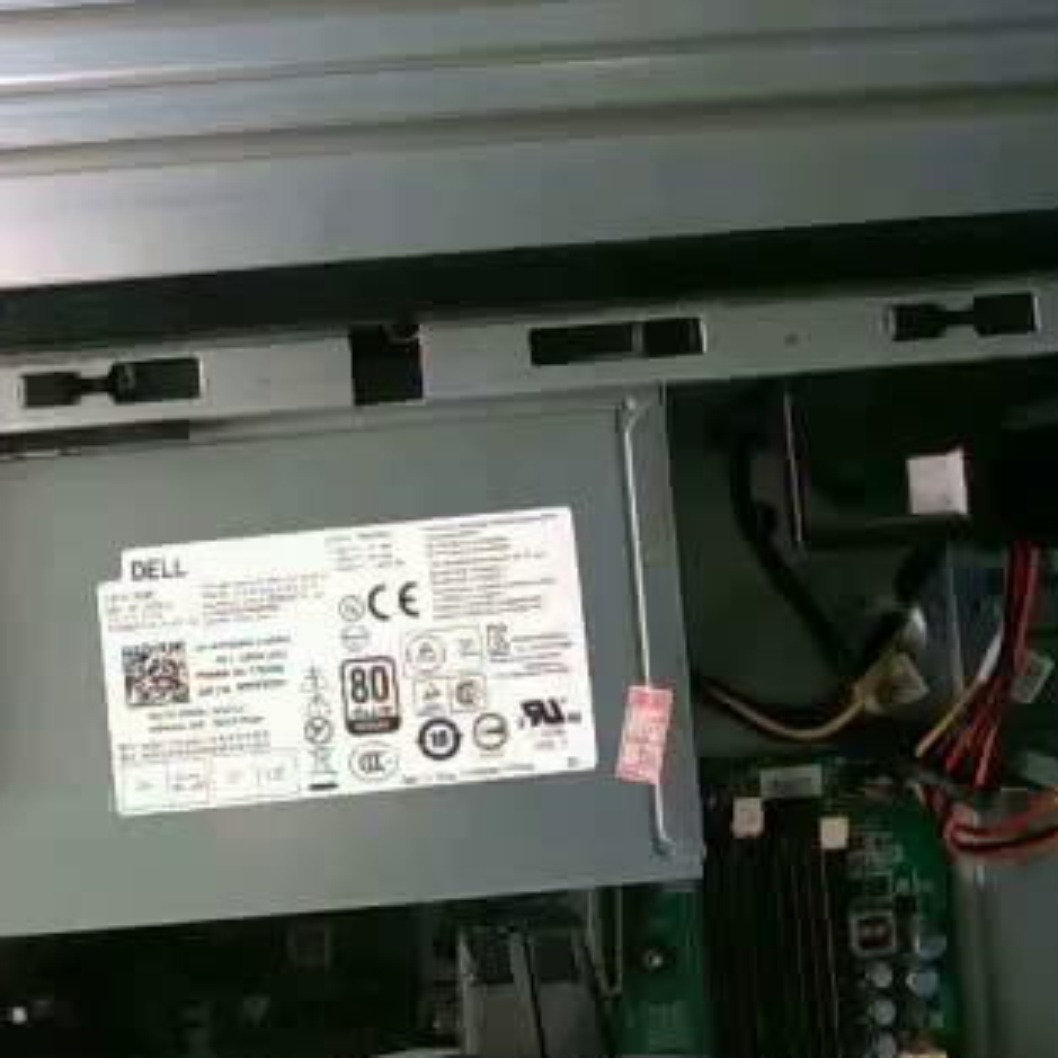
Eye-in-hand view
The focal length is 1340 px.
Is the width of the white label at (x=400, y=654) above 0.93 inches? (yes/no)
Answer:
yes
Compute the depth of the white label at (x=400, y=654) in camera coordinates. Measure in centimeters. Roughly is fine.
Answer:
22 centimeters
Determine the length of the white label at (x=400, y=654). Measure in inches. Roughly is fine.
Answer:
3 inches
